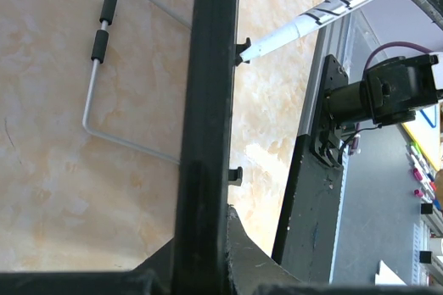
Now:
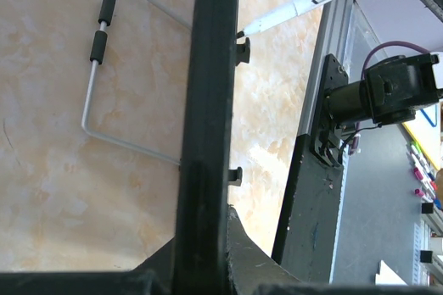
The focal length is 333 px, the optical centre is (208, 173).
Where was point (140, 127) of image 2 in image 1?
[141, 127]
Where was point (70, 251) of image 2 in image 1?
[71, 250]
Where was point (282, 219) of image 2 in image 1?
[282, 220]
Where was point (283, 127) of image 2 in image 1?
[283, 127]
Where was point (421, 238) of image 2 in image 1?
[420, 239]
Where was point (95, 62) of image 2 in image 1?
[96, 61]
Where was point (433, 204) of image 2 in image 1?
[432, 205]
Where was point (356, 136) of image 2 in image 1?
[356, 136]
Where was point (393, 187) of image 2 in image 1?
[392, 188]
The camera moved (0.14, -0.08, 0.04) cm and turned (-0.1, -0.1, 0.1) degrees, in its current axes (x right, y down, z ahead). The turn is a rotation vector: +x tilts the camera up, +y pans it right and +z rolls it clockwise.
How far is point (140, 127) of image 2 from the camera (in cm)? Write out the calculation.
Match in image 1: (141, 127)
Lens distortion: small
With the camera's turn undone = (141, 127) rotated by (0.1, 0.1, -0.1) degrees = (142, 127)
Parallax in x = 142 - 140 = 2 px, too small to triangulate
Depth by eye ≈ 30.0 cm
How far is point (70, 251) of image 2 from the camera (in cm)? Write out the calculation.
Match in image 1: (71, 250)
Lens distortion: small
With the camera's turn undone = (71, 250) rotated by (0.1, 0.1, -0.1) degrees = (72, 250)
Parallax in x = 72 - 70 = 2 px, too small to triangulate
Depth by eye ≈ 24.6 cm
